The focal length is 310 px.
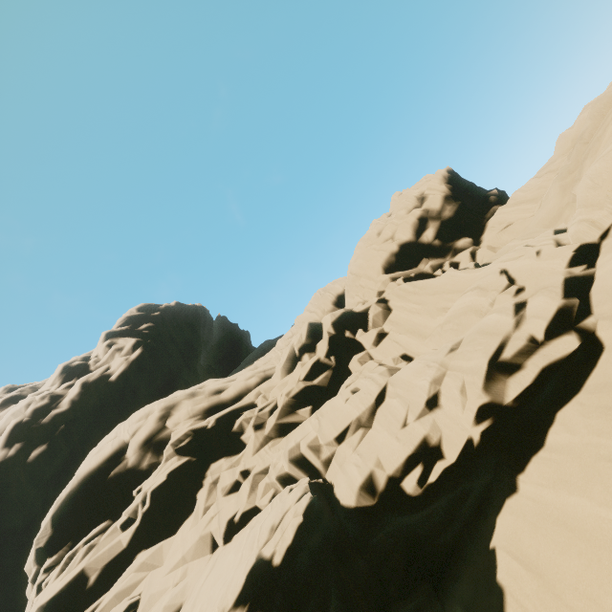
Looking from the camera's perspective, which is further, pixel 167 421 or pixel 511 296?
pixel 167 421

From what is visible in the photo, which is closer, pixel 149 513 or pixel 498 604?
pixel 498 604

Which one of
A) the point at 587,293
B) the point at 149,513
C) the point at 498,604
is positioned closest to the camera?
the point at 498,604

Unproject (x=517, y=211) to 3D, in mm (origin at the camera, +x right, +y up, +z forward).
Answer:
(13649, 6070, 19719)

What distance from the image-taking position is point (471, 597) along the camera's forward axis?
9.30m

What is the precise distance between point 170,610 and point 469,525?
1228 centimetres

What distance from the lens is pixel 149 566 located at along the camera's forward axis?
16.0 metres

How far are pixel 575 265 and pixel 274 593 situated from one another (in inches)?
522

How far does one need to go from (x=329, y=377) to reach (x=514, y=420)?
10.5m

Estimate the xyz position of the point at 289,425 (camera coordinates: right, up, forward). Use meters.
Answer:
(-0.96, -6.80, 17.47)

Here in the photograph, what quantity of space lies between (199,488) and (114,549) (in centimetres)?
588

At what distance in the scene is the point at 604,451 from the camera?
261 inches

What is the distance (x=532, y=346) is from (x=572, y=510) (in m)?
3.91

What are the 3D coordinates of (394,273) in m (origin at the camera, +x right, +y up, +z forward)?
(6.12, 2.21, 21.16)

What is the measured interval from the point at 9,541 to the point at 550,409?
46912 mm

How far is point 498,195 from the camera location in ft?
77.3

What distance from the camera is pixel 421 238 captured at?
22812 mm

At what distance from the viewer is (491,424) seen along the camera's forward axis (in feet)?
29.3

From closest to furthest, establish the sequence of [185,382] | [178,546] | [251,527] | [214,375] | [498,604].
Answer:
[498,604]
[251,527]
[178,546]
[185,382]
[214,375]

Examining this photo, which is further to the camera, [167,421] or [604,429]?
[167,421]

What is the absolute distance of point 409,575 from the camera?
11484 mm

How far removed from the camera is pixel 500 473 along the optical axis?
949 cm

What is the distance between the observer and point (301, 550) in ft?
31.2
